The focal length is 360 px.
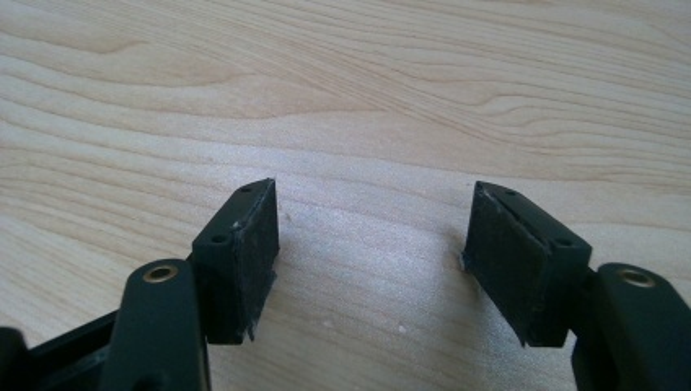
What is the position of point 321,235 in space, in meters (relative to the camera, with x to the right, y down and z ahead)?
(-0.007, 0.013, 0.110)

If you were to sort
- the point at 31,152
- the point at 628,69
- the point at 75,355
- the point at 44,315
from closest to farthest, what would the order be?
the point at 75,355 → the point at 44,315 → the point at 31,152 → the point at 628,69

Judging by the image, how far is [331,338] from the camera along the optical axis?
3.78 inches

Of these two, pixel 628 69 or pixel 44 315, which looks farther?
pixel 628 69

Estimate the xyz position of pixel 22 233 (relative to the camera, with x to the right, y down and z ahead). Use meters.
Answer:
(-0.100, 0.012, 0.109)

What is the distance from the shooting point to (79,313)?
0.098 metres

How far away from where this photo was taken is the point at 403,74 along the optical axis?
0.145 metres

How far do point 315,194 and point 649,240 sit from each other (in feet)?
0.352

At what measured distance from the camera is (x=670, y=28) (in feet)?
0.529

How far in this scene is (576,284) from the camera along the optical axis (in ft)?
0.210

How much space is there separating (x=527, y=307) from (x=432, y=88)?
97mm

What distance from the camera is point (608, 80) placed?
0.476 ft

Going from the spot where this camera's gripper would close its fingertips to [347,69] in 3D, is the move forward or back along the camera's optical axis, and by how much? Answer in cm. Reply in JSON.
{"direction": "forward", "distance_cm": 3.3}

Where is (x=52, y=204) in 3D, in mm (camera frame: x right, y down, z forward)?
(-95, 3, 114)

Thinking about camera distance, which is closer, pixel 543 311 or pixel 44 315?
pixel 543 311

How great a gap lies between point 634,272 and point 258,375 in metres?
0.085

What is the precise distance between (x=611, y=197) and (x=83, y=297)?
16.8cm

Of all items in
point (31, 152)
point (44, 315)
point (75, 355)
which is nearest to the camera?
point (75, 355)

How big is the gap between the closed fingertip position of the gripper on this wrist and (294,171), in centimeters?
3.1

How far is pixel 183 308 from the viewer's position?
55 mm

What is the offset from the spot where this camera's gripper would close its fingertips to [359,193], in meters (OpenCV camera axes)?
(-0.004, -0.007, 0.005)

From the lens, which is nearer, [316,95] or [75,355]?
[75,355]

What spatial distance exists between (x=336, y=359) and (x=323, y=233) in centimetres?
3.6

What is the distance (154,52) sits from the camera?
15.0 centimetres

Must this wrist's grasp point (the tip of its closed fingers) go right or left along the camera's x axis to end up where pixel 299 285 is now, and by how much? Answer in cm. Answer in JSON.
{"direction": "left", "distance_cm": 2.2}

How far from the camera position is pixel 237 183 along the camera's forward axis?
0.390 ft

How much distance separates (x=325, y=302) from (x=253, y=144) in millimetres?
62
